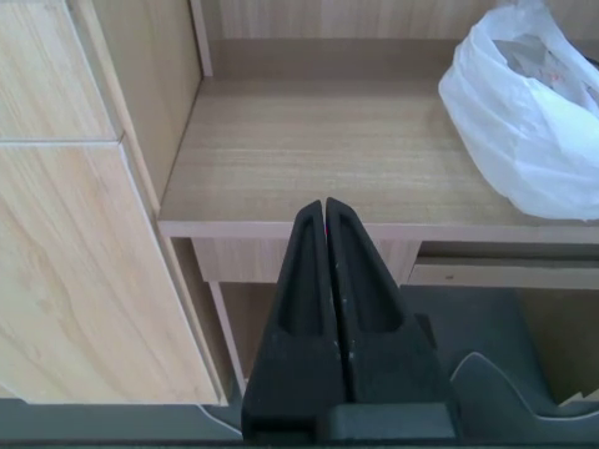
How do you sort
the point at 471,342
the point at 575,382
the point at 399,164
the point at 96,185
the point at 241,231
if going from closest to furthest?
1. the point at 96,185
2. the point at 241,231
3. the point at 399,164
4. the point at 575,382
5. the point at 471,342

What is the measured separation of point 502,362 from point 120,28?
1124mm

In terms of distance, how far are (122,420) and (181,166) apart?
71.3cm

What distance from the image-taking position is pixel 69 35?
29.2 cm

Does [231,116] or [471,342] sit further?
[471,342]

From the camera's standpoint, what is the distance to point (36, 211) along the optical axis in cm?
42.3

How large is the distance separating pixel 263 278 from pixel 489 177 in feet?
0.997

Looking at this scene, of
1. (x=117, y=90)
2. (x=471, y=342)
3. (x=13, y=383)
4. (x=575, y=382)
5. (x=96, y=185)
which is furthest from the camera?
(x=471, y=342)

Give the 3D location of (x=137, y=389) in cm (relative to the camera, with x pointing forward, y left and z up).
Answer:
(80.3, 33.6, -34.3)

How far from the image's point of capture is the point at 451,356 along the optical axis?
3.499 feet

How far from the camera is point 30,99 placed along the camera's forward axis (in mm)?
329

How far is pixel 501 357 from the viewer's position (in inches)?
42.20

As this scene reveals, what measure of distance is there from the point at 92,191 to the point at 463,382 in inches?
38.66

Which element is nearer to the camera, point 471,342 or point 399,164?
point 399,164

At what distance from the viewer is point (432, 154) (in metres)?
0.541

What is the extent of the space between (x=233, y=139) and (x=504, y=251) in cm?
38.8

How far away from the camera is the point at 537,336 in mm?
1055

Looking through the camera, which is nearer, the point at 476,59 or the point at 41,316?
the point at 476,59

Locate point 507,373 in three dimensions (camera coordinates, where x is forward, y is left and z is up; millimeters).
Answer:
(1044, -530, -385)

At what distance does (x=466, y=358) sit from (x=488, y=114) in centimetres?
80.8

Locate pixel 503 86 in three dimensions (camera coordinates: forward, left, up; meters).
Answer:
(0.432, -0.211, 0.143)

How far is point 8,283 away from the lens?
0.517 meters

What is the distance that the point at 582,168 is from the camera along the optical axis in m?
0.400
